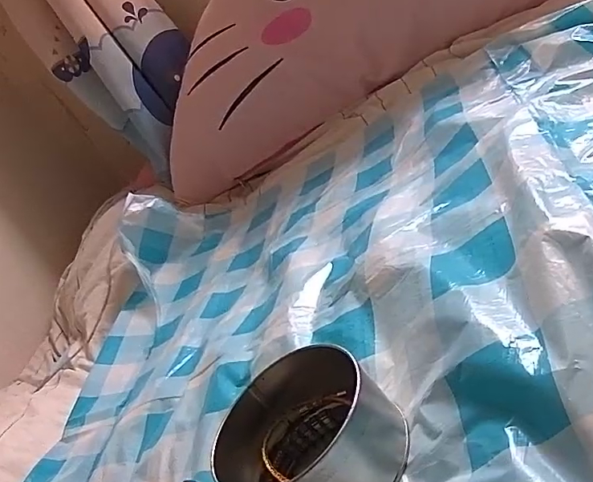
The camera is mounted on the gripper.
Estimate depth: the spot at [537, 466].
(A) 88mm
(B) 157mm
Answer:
(B)
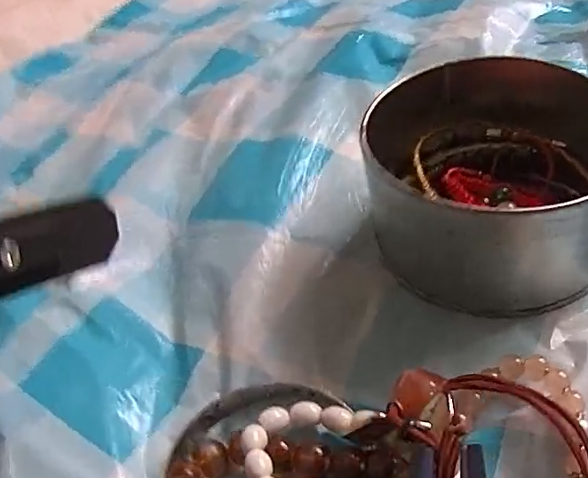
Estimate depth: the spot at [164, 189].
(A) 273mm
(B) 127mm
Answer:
(A)
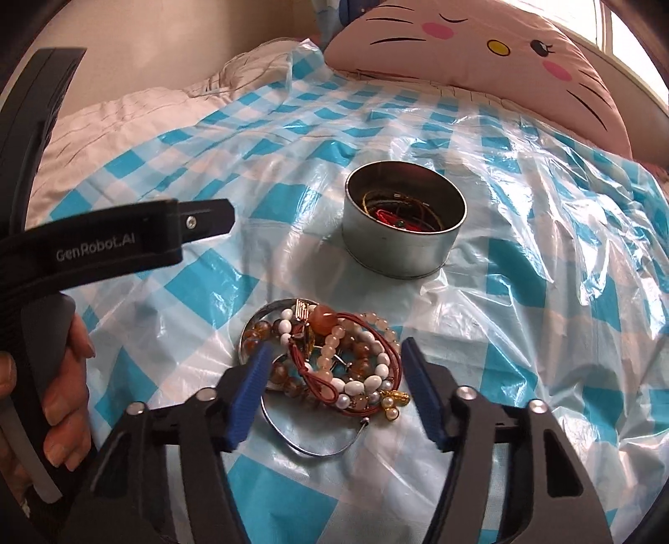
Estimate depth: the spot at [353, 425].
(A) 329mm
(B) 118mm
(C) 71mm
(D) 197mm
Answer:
(B)
